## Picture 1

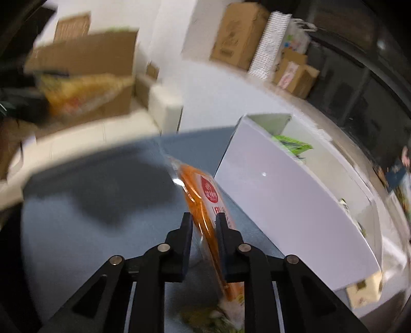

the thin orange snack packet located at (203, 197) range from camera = 5.2 inches
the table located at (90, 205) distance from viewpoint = 6.8 inches
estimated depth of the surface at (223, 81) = 19.4 inches
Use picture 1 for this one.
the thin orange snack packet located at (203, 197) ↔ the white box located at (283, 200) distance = 4.3 inches
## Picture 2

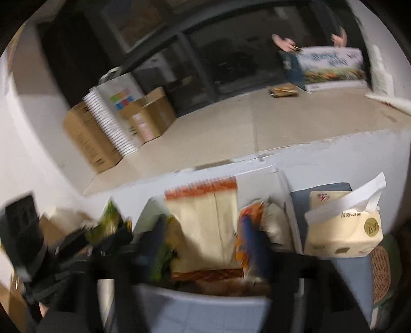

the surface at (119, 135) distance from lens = 26.7 inches
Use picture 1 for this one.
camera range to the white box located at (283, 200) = 7.0 inches
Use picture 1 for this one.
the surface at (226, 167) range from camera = 9.3 inches
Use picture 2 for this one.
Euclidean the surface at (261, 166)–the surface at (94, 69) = 49.0 inches
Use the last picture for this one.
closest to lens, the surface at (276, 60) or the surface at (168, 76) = the surface at (276, 60)
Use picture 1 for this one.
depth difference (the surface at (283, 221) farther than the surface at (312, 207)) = 1.5 inches
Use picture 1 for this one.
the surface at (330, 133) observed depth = 12.3 inches
